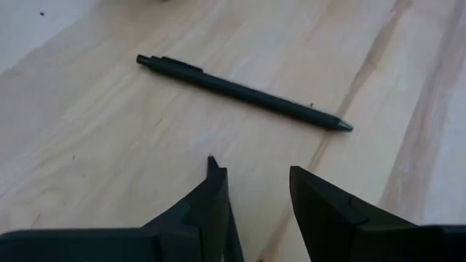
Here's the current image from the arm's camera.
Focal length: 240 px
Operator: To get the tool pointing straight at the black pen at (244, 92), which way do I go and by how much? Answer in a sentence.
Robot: That's 4 mm to the left and 28 mm up.
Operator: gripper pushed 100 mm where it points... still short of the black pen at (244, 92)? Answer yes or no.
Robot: No.
